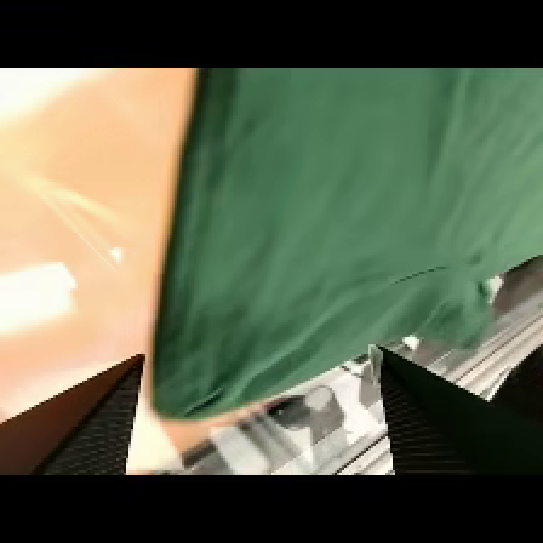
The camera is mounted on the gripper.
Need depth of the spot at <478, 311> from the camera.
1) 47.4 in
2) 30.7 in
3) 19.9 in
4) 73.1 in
3
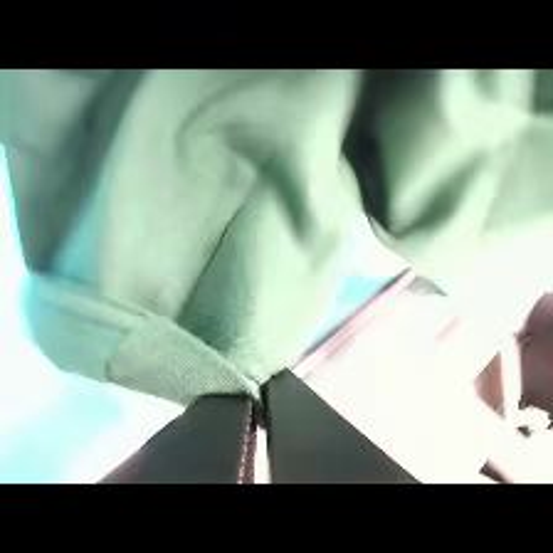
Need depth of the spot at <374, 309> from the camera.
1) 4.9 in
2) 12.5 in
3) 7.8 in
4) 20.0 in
4
